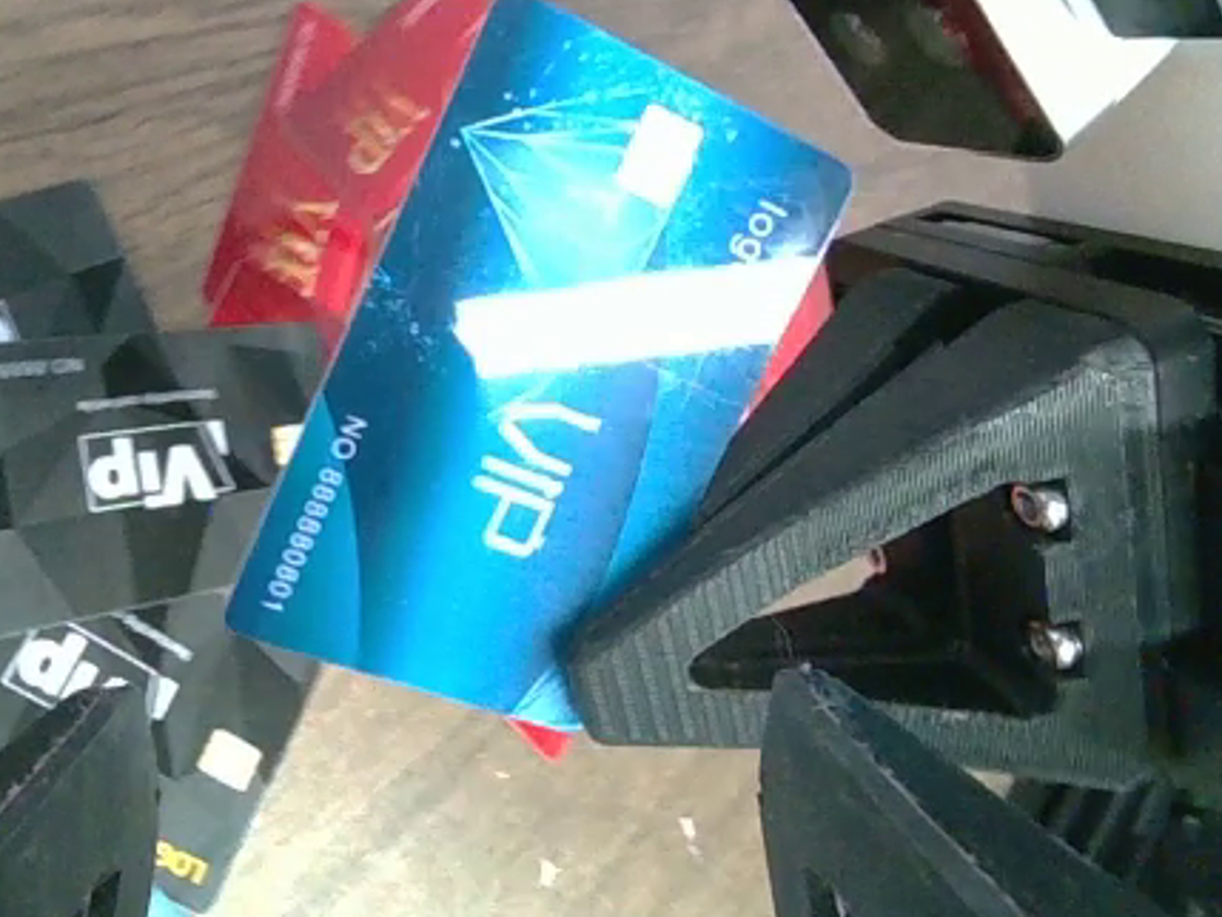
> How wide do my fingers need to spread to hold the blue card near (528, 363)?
about 5.0 centimeters
